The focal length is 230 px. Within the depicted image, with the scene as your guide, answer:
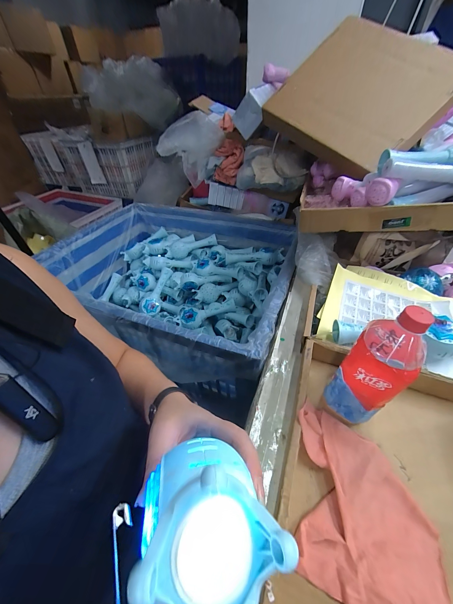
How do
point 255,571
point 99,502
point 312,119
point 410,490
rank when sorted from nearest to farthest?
1. point 255,571
2. point 99,502
3. point 410,490
4. point 312,119

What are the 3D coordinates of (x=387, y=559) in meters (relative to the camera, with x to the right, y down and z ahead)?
(0.186, 0.298, 0.268)

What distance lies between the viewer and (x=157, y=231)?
41.71 inches

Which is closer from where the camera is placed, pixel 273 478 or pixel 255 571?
pixel 255 571

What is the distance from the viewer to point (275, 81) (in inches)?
29.02

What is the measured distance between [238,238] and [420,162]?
61.0 centimetres

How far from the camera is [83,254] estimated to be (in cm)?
92.1

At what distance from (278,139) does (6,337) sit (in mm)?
832

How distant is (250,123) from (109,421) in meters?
0.913

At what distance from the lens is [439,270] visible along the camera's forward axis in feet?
1.846

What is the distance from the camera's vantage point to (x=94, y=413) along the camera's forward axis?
23.4 cm

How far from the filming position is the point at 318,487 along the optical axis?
323 mm

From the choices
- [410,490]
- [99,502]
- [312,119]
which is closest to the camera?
[99,502]

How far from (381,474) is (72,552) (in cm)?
36.4

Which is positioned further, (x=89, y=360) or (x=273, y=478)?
(x=273, y=478)

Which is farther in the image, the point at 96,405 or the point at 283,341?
the point at 283,341

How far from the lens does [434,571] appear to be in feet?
0.882

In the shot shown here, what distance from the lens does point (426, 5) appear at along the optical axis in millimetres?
1203

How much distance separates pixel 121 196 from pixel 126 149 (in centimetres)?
35.2

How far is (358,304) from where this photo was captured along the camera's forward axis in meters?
0.517

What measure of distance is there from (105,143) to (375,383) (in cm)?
217.1

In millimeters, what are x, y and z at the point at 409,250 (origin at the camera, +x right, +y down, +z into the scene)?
(457, -128, 579)

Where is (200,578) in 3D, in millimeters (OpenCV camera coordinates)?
(-11, 120, 100)
